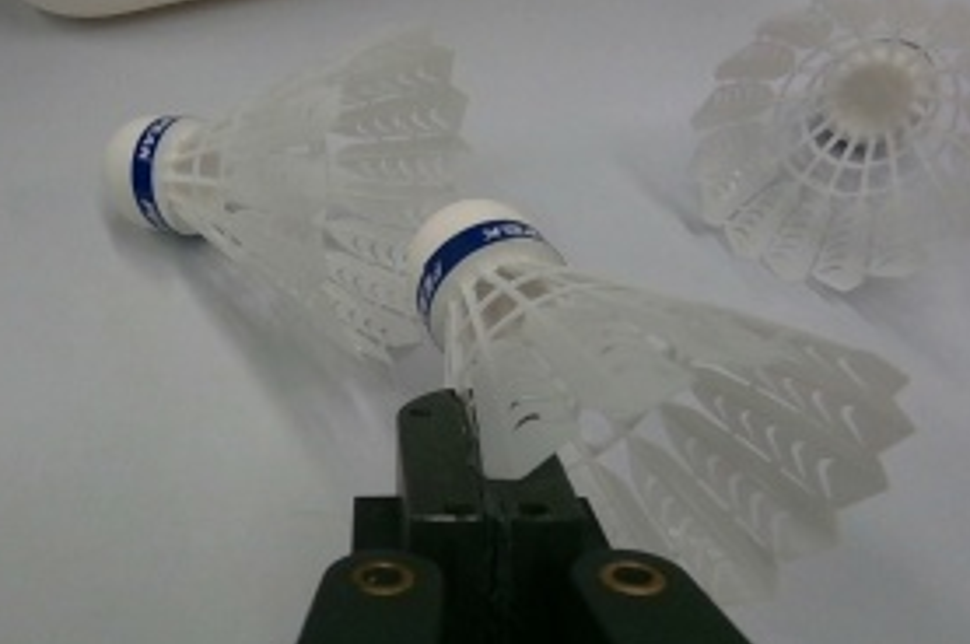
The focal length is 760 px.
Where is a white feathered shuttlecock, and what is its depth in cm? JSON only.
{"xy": [719, 418], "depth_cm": 11.5}
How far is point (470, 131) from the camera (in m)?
0.210
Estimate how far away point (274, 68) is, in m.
0.223
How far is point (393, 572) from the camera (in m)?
0.074
